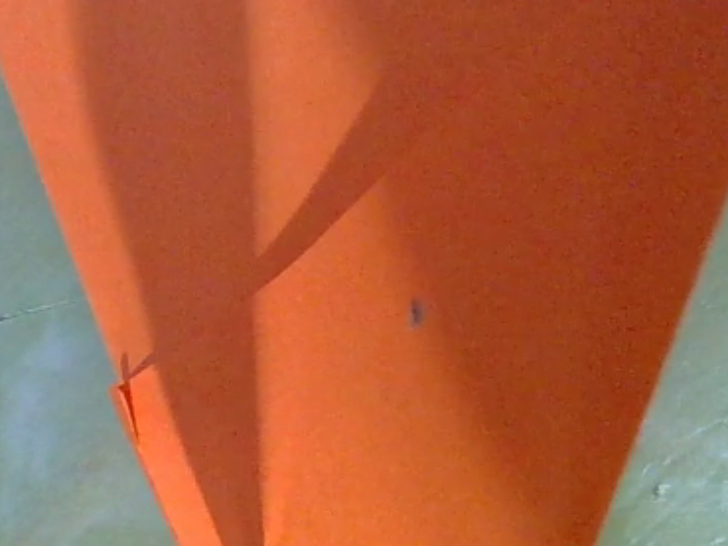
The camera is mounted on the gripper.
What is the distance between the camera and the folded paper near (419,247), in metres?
roughly 0.096 m

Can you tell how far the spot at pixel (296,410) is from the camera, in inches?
roughly 3.8 in

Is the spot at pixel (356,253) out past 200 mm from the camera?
no

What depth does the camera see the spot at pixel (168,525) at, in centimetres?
roughly 10.6 cm

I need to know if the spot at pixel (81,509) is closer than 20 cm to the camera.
yes

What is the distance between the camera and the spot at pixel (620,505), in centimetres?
roughly 9.9 cm

